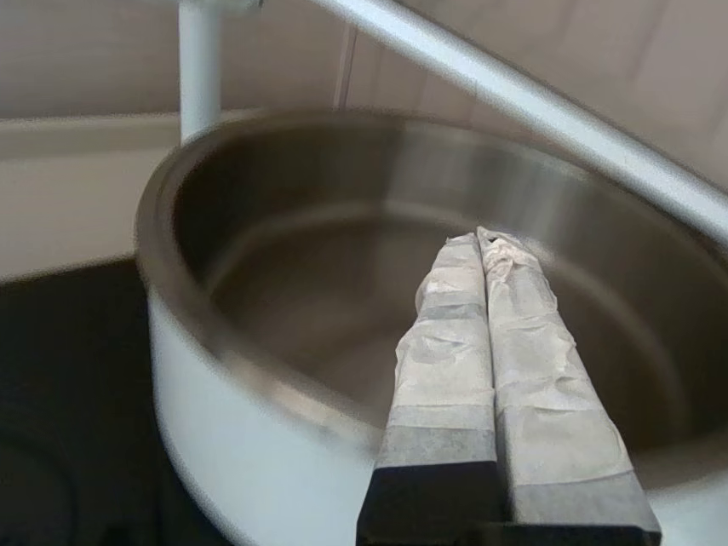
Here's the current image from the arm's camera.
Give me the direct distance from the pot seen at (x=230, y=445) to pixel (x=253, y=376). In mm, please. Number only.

43

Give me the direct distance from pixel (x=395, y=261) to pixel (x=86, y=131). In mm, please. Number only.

305

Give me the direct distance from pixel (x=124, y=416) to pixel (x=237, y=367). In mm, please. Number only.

137

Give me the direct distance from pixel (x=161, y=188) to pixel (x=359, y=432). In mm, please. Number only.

169

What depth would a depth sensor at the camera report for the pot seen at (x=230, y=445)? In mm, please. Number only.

208

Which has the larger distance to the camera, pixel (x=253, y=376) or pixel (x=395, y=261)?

pixel (x=395, y=261)

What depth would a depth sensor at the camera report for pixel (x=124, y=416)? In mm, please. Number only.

289

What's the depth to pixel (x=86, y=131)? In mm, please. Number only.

515

